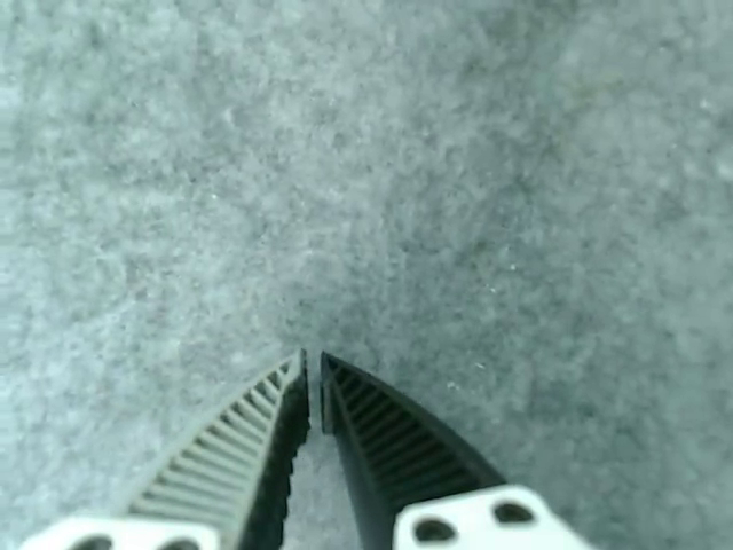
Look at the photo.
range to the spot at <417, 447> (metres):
0.09
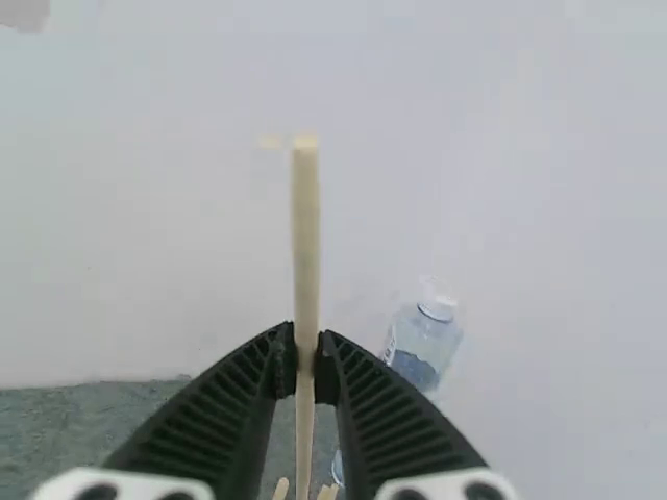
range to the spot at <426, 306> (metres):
0.42
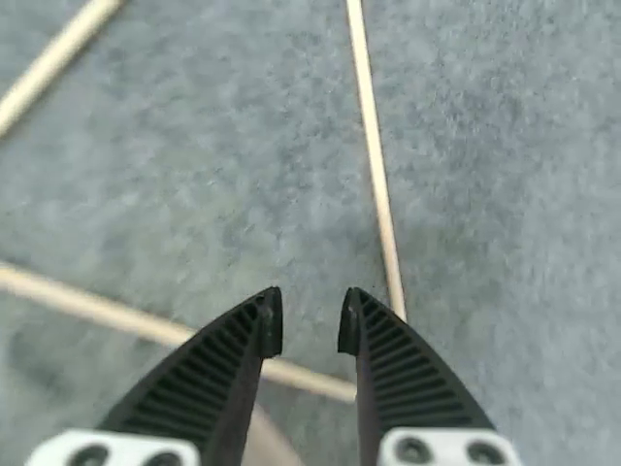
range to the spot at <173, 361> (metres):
0.10
